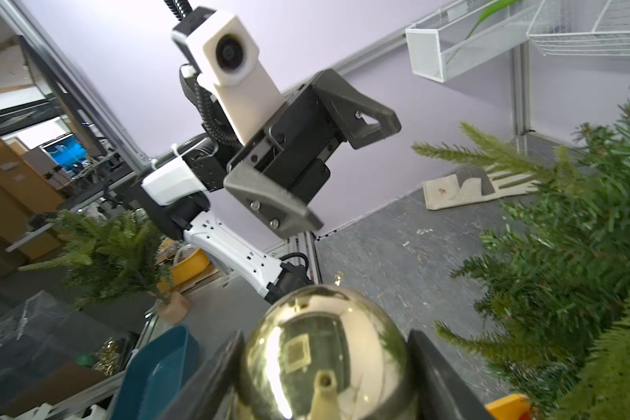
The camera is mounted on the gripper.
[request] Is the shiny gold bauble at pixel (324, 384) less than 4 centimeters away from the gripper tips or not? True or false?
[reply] true
